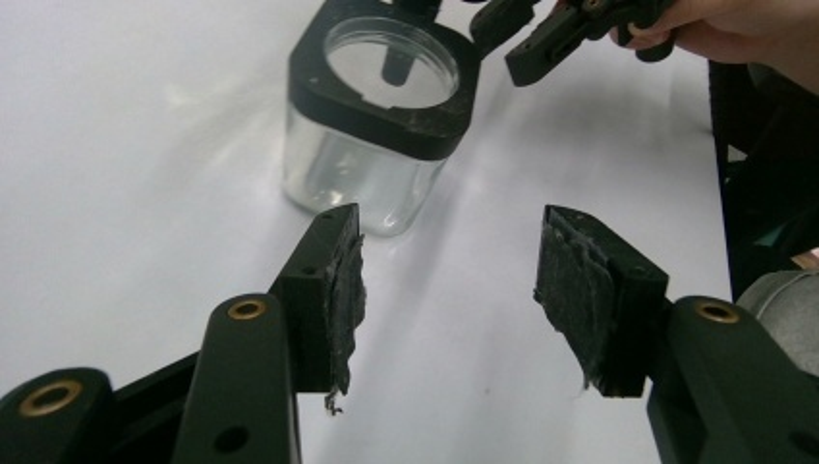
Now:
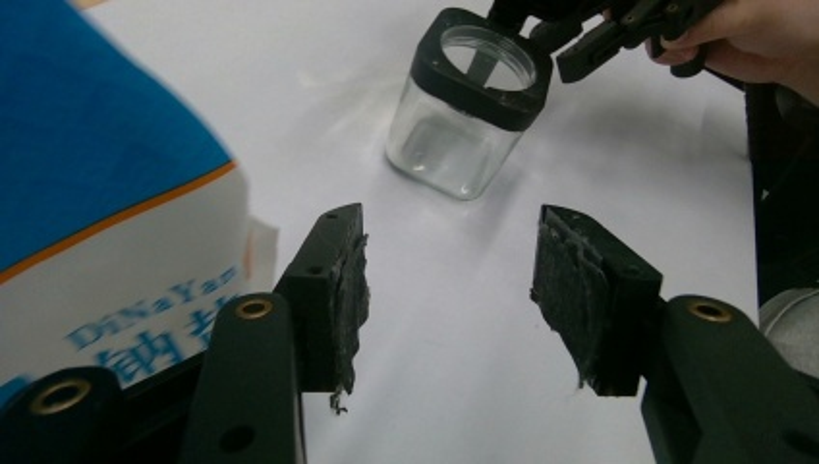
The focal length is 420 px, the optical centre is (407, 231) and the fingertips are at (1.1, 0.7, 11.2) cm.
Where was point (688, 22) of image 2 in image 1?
[663, 5]
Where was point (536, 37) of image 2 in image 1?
[477, 28]
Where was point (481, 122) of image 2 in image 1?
[390, 151]
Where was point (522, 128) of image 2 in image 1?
[443, 155]
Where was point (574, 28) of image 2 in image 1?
[523, 14]
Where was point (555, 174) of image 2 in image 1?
[504, 182]
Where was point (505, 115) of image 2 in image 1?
[417, 142]
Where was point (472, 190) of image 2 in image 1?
[399, 220]
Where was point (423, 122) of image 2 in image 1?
[324, 150]
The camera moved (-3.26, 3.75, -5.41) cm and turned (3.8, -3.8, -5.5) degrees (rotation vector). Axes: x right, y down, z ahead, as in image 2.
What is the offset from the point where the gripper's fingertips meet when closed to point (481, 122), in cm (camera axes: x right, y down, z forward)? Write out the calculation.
In image 1: (390, 151)
Lens distortion: small
Without the rotation = (390, 151) rotated by (-3.8, 3.8, 5.5) degrees = (424, 180)
Shift in y = 180 − 122 = 58 px
Pixels from centre = 180 − 231 = -51 px
Depth = (focal length × move down − pixels from centre × move ahead) ÷ shift = (420 × 3.75 − (-51) × (-5.41)) ÷ 58 = (1575 − 275.91) ÷ 58 = 1299.09 ÷ 58 = 22.4 cm
Right of the camera = (x − centre x) × depth ÷ focal length = (481 − 407) × 22.4 ÷ 420 = 3.9 cm
Down from the camera = (y − centre y) × depth ÷ focal length = (122 − 231) × 22.4 ÷ 420 = -5.8 cm
From the fingertips = (right, down, depth) − fingertips = (3.9, -5.8, 22.4) − (1.1, 0.7, 11.2) = (2.8, -6.5, 11.2) cm
If I closed now, would that point be between the fingertips? no
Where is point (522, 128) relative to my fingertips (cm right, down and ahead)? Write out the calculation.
In image 1: (443, 155)
Lens distortion: small
Without the rotation = (443, 155) rotated by (-3.8, 3.8, 5.5) degrees = (477, 188)
Shift in y = 188 − 128 = 60 px
Pixels from centre = 188 − 231 = -43 px
Depth = (focal length × move down − pixels from centre × move ahead) ÷ shift = (420 × 3.75 − (-43) × (-5.41)) ÷ 60 = (1575 − 232.63) ÷ 60 = 1342.37 ÷ 60 = 22.4 cm
Right of the camera = (x − centre x) × depth ÷ focal length = (522 − 407) × 22.4 ÷ 420 = 6.1 cm
Down from the camera = (y − centre y) × depth ÷ focal length = (128 − 231) × 22.4 ÷ 420 = -5.5 cm
From the fingertips = (right, down, depth) − fingertips = (6.1, -5.5, 22.4) − (1.1, 0.7, 11.2) = (5.0, -6.2, 11.2) cm
If I closed now, would that point be between the fingertips? no
